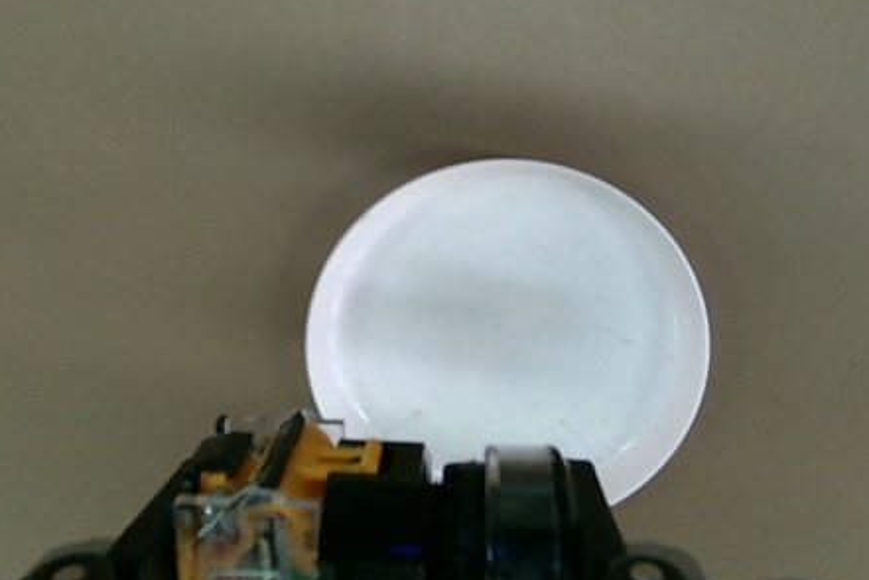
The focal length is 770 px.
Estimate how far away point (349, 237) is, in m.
0.339
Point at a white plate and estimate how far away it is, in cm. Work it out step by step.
Position in the image: (505, 302)
Edges: (316, 290), (707, 353)
Size in pixels = √((707 − 316)² + (353 − 290)²) = 396 px
True size ≈ 18.0 cm
Distance from the camera = focal length × true size ÷ size in pixels = 770 × 18.0 ÷ 396 = 35.0 cm
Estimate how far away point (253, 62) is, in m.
0.342
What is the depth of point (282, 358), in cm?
37.6
